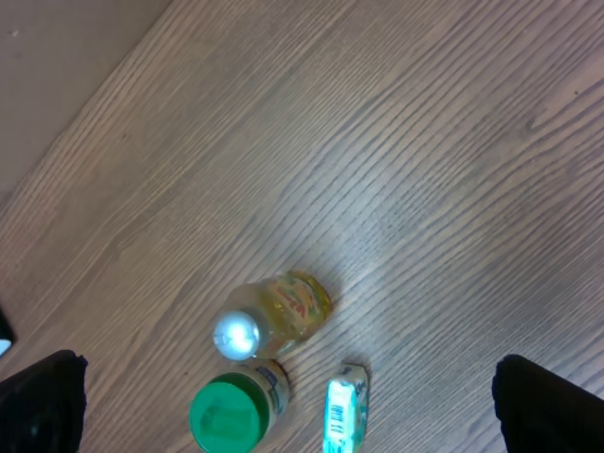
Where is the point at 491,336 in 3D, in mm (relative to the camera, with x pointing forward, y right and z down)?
(364, 169, 98)

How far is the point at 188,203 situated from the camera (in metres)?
0.449

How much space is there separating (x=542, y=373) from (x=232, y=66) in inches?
16.92

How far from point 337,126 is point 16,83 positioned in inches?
13.12

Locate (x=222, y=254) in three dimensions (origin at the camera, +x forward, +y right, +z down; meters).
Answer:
(0.436, -0.085, 0.030)

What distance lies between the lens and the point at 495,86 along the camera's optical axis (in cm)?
36.9

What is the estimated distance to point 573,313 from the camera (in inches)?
13.67

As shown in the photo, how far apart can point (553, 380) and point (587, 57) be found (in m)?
0.380

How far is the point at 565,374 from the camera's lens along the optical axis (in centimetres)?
34.8

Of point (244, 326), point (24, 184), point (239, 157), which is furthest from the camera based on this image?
point (24, 184)

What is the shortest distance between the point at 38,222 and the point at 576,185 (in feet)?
1.931

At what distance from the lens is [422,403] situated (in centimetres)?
37.8

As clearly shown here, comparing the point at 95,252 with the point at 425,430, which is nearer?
the point at 425,430

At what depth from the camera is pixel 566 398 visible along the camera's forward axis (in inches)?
2.84

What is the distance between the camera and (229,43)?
44.1 cm

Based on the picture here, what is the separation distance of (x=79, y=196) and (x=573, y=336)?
21.09 inches

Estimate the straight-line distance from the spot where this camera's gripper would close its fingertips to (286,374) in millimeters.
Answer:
340

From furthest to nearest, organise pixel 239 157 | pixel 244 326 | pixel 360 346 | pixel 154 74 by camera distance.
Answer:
pixel 154 74 → pixel 239 157 → pixel 360 346 → pixel 244 326

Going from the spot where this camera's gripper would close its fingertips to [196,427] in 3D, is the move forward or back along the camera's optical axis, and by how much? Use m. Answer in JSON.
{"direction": "forward", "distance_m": 0.252}

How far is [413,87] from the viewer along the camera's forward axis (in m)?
0.388

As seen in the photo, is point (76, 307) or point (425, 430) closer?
point (425, 430)

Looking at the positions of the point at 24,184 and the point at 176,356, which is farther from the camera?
the point at 24,184

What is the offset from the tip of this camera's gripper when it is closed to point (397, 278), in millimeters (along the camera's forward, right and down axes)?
(293, 91, 15)

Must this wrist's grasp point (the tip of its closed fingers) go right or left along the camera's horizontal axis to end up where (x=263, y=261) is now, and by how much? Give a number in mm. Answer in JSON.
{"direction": "left", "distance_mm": 39}

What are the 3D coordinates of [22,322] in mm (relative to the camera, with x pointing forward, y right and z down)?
(508, -353, 121)

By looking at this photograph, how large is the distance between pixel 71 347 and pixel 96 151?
238 mm

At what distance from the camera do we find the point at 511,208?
36.3 cm
